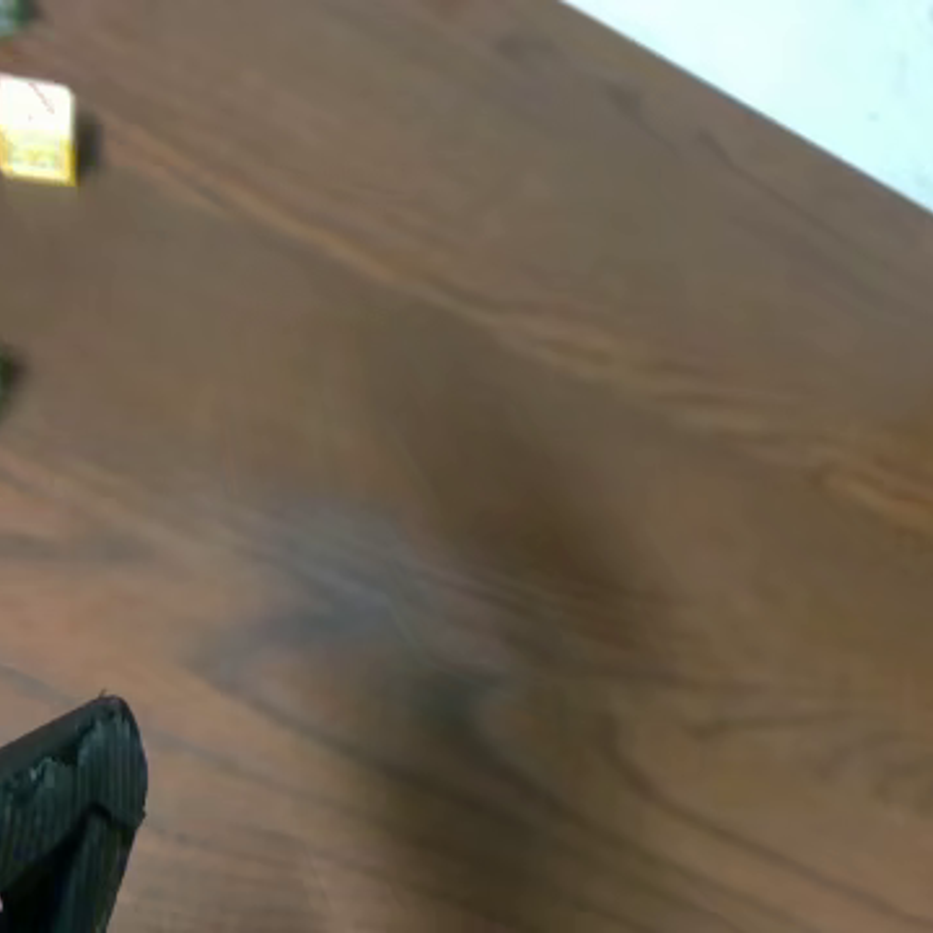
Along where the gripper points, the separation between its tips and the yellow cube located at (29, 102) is 0.334 metres.
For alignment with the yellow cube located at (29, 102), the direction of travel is left.
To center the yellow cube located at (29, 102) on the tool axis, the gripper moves 0.234 metres left and 0.063 metres up.
